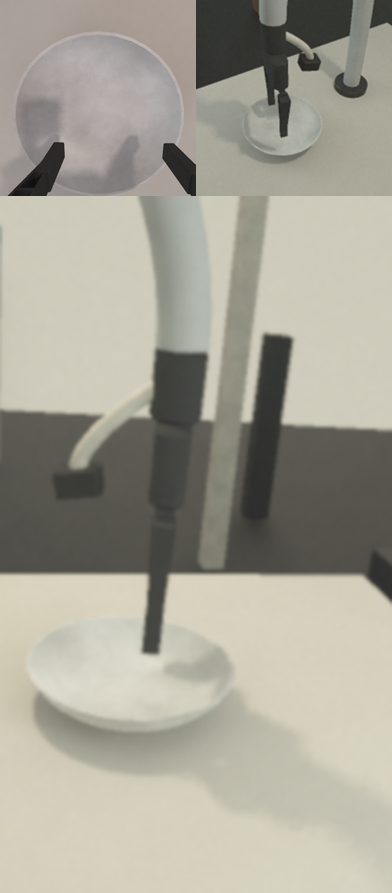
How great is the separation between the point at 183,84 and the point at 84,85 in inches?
5.00

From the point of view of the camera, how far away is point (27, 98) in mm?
162

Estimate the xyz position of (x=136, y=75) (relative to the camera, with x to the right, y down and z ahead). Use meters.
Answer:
(0.046, -0.027, 0.170)

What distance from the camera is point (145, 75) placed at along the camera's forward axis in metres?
0.166

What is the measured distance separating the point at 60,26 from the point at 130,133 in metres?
0.163

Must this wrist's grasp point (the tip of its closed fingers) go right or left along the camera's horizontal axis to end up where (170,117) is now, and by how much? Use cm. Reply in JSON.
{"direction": "right", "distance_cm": 6.9}

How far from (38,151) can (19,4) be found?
0.178m

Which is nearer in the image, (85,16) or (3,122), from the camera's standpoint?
(85,16)

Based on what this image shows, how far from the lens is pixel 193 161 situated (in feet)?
0.671

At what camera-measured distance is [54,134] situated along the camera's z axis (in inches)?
7.37

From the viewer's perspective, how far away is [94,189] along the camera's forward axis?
174mm

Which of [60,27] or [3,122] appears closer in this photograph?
[60,27]

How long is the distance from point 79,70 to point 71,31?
1.90 inches

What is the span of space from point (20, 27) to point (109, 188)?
22.4cm

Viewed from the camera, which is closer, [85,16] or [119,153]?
[85,16]

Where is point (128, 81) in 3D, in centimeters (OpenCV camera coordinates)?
(3.8, -2.1, 17.8)

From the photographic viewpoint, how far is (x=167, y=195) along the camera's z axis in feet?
0.703

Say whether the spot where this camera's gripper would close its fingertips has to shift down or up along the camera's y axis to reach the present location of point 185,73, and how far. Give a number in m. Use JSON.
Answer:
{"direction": "up", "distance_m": 0.078}

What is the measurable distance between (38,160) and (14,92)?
0.302 ft

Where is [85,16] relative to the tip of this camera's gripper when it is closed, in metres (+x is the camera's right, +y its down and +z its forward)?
(-0.029, -0.144, 0.045)

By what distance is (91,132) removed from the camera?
194 millimetres

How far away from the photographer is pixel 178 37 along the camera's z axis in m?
0.176

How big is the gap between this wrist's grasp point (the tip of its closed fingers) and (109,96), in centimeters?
7.5

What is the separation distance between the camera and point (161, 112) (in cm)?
17.1

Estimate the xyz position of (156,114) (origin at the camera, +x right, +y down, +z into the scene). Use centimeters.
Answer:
(7.1, 2.1, 17.6)
